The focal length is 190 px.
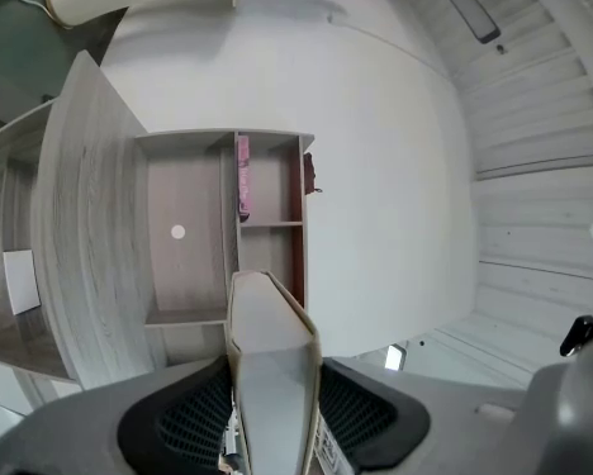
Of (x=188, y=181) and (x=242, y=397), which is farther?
(x=188, y=181)

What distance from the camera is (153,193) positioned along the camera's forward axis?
600 mm

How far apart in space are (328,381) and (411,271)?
42.83 inches

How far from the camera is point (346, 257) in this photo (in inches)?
33.22

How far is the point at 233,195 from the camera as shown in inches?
26.96

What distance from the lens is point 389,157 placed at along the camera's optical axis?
3.080ft

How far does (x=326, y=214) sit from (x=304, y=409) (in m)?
0.762

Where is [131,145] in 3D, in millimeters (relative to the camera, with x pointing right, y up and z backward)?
(-497, 309, -453)

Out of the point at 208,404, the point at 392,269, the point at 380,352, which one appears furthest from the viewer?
the point at 380,352

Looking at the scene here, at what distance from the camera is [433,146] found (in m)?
1.076

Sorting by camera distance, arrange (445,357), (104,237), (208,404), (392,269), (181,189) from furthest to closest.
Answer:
(445,357) > (392,269) > (181,189) > (104,237) > (208,404)

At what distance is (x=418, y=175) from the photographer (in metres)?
1.009

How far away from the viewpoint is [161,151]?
584mm

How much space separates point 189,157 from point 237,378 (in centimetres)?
77.1

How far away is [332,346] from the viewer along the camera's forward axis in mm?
824

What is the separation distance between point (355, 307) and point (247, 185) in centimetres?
71.4

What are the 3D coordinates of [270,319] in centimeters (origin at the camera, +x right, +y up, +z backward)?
(-1.5, -5.0, -10.9)

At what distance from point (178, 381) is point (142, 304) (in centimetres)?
62.4

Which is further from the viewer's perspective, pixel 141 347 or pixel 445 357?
pixel 445 357

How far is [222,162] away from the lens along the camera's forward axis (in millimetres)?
679

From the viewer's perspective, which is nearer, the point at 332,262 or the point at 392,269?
the point at 332,262

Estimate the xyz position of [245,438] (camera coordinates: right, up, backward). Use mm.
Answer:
(-30, -129, -80)

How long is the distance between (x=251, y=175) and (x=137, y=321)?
63.9 cm
